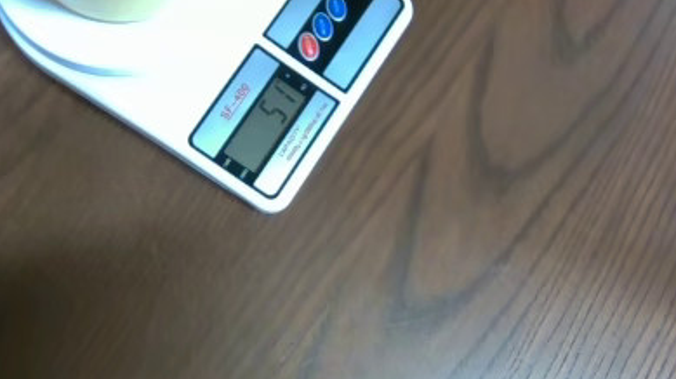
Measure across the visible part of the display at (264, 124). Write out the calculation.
Real span ≈ 5.1 cm
Endpoints: (237, 163), (291, 88)
Span in pixels = √((291 - 237)² + (163 - 88)²) = 92 px
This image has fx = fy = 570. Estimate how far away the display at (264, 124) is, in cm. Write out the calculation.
Depth = focal length × real span / span in pixels = 570 × 5.1 / 92 = 31.6 cm
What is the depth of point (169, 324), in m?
0.299
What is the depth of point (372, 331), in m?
0.304
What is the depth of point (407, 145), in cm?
32.2
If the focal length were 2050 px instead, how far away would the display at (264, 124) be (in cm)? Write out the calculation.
Depth = focal length × real span / span in pixels = 2050 × 5.1 / 92 = 113.6 cm
